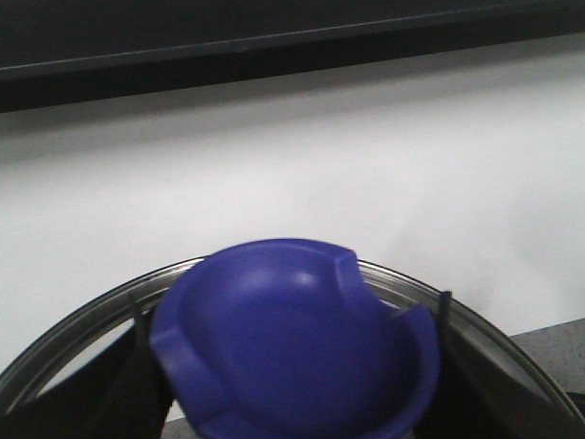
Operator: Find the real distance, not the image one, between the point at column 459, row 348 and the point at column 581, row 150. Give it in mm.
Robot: approximately 419mm
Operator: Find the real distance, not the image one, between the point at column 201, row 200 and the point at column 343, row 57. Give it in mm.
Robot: approximately 160mm
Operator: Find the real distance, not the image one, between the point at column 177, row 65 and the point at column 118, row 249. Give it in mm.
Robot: approximately 176mm
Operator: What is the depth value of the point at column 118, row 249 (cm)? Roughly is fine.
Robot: approximately 37cm
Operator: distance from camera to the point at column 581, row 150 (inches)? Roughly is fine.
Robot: approximately 17in
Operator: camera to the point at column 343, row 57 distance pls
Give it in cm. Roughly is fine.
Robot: approximately 27cm
